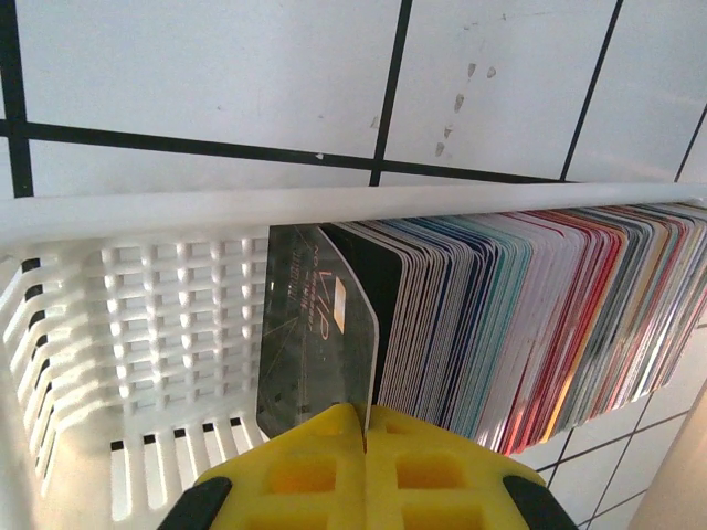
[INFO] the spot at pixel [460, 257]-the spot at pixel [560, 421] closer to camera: the spot at pixel [460, 257]
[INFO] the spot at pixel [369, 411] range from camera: 82 millimeters
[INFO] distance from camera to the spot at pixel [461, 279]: 107 millimeters
